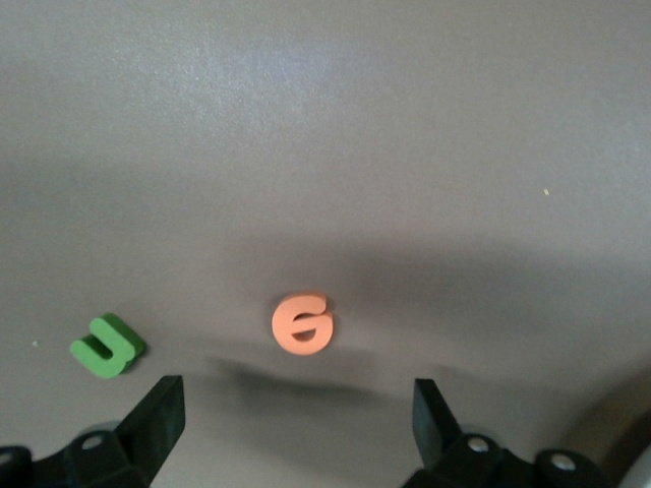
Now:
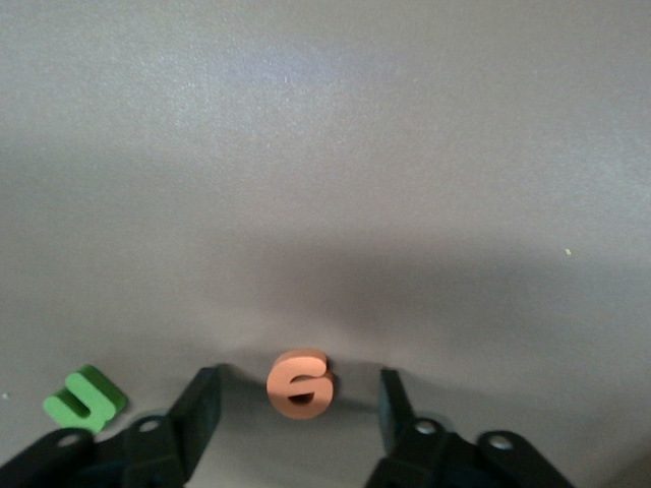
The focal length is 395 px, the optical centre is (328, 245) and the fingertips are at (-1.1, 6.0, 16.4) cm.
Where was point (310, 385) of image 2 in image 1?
[312, 323]
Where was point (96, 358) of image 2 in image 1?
[116, 305]
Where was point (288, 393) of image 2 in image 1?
[291, 331]
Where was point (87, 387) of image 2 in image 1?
[110, 331]
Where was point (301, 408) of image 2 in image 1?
[304, 344]
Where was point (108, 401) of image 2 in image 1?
[128, 344]
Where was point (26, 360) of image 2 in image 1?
[53, 309]
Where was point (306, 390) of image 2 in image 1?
[308, 327]
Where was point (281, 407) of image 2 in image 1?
[285, 343]
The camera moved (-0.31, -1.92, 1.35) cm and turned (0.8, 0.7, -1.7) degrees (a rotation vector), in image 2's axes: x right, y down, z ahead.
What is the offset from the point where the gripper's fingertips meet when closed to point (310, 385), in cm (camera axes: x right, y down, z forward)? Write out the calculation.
Same point in image 1: (312, 323)
Lens distortion: small
Without the rotation = (312, 323) rotated by (-0.8, -0.7, 1.7) degrees = (305, 328)
Shift in y = 328 - 385 = -57 px
Pixels from centre = 328 - 245 = 83 px
Depth = (focal length * move down - pixels from centre * move ahead) / shift = (395 * (-1.92) - 83 * 1.35) / (-57) = (-758.4 - 112.05) / (-57) = -870.45 / (-57) = 15.3 cm
Right of the camera = (x - centre x) * depth / focal length = (310 - 328) * 15.3 / 395 = -0.7 cm
Down from the camera = (y - centre y) * depth / focal length = (385 - 245) * 15.3 / 395 = 5.4 cm
Offset = (right, down, depth) - fingertips = (-0.7, 5.4, 15.3) - (-1.1, 6.0, 16.4) = (0.4, -0.6, -1.1) cm
Would the fingertips close on that exact spot? yes
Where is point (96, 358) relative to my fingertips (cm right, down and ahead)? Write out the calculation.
Same point in image 1: (116, 305)
Lens distortion: small
Without the rotation = (116, 305) rotated by (-0.8, -0.7, 1.7) degrees = (107, 305)
Shift in y = 305 - 358 = -53 px
Pixels from centre = 305 - 245 = 60 px
Depth = (focal length * move down - pixels from centre * move ahead) / shift = (395 * (-1.92) - 60 * 1.35) / (-53) = (-758.4 - 81) / (-53) = -839.4 / (-53) = 15.8 cm
Right of the camera = (x - centre x) * depth / focal length = (96 - 328) * 15.8 / 395 = -9.3 cm
Down from the camera = (y - centre y) * depth / focal length = (358 - 245) * 15.8 / 395 = 4.5 cm
Offset = (right, down, depth) - fingertips = (-9.3, 4.5, 15.8) - (-1.1, 6.0, 16.4) = (-8.2, -1.5, -0.6) cm
Would the fingertips close on that exact spot? no
